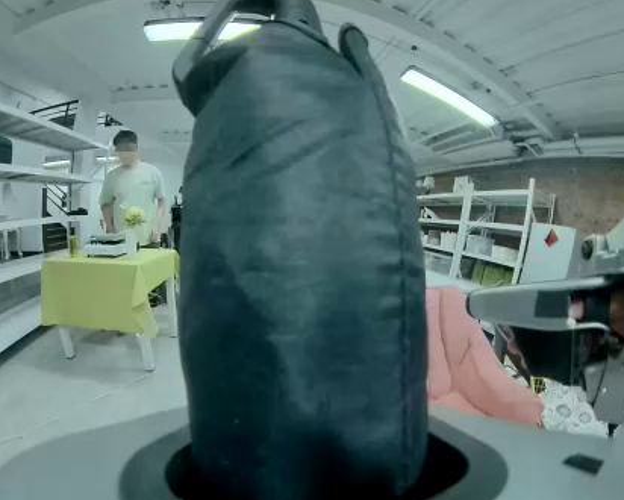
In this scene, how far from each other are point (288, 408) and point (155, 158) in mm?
6176

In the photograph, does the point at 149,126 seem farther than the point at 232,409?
Yes

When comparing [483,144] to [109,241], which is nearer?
[109,241]

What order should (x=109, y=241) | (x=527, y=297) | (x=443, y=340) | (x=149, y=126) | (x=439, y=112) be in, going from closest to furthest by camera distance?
(x=527, y=297), (x=443, y=340), (x=109, y=241), (x=439, y=112), (x=149, y=126)

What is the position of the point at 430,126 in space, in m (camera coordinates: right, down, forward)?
(1.828, -1.992, 3.225)

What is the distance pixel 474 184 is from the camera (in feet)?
10.069

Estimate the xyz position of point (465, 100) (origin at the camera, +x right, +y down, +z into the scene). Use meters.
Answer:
(1.492, -1.541, 1.871)

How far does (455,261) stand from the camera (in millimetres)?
3013

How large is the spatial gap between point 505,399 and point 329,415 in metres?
1.029

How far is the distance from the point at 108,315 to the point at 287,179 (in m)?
1.591

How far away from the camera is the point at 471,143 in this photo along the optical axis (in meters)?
2.868

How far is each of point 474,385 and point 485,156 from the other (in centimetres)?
395.1

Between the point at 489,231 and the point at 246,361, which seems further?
the point at 489,231

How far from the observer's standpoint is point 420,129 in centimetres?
340.0

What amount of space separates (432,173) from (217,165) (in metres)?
4.980

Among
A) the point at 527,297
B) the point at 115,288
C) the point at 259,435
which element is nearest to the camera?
the point at 259,435

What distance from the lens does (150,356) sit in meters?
1.219

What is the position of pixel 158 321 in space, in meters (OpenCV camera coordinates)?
(-1.492, 0.649, 1.890)

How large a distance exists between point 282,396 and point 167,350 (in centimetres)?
194.9

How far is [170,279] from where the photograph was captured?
5.362 ft

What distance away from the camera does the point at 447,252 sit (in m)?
3.314

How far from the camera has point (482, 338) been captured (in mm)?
867

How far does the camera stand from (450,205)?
11.894ft
